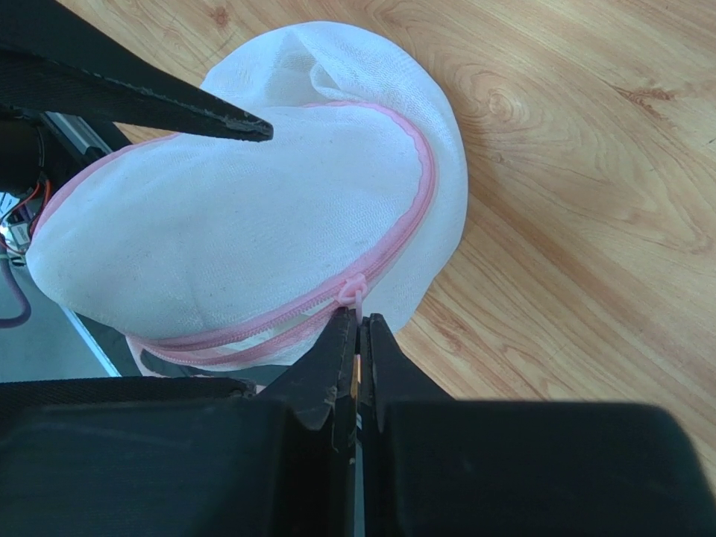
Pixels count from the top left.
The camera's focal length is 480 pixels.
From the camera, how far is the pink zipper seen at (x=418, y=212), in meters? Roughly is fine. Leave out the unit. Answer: 0.16
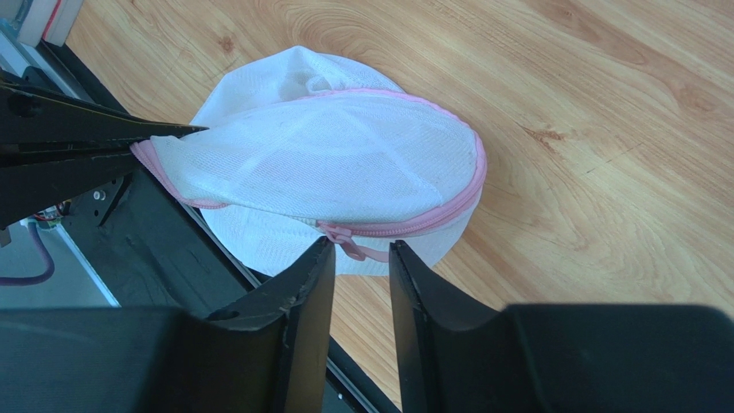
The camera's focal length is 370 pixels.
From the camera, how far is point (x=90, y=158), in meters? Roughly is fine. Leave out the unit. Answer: 0.14
